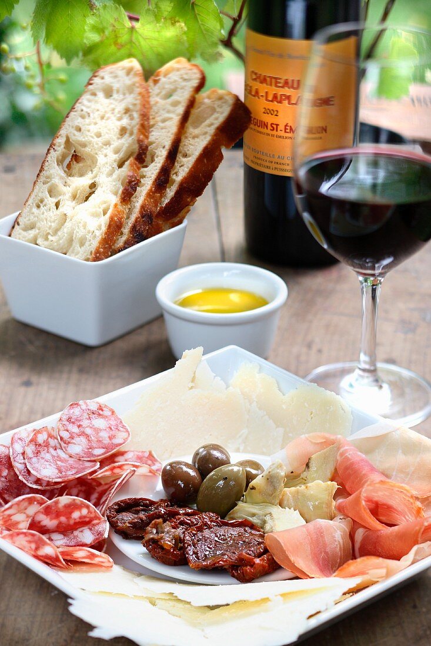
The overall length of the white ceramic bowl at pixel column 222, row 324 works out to 2.9 inches.
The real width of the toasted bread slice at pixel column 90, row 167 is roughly 2.6 inches.
